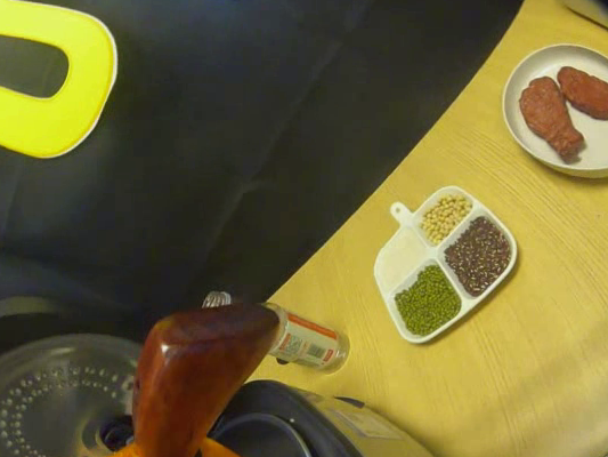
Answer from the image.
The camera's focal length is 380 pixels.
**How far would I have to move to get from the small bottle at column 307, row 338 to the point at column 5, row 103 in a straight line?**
64.7 centimeters.

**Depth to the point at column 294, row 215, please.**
66.8 centimeters.

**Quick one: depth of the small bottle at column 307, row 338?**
38.6 centimeters.

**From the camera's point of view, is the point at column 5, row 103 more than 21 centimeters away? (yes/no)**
Yes.

